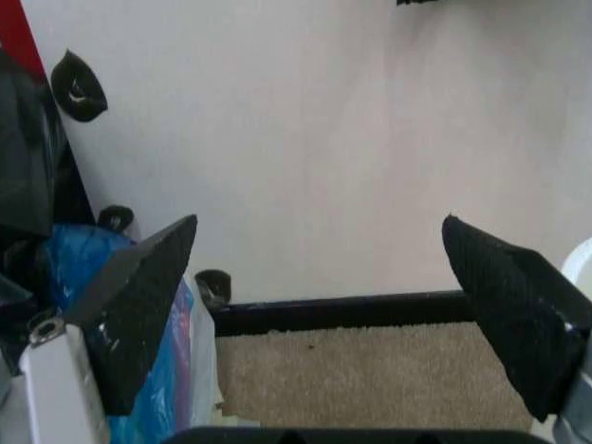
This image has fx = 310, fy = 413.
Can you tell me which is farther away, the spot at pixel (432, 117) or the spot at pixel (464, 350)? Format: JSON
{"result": "spot at pixel (464, 350)"}
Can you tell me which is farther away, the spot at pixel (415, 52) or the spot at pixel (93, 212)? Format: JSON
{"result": "spot at pixel (93, 212)"}
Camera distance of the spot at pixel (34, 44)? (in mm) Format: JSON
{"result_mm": 372}
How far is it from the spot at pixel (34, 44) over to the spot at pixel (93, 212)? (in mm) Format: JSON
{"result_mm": 176}
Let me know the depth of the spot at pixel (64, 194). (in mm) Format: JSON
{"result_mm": 399}
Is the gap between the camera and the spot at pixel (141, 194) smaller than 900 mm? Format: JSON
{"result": true}
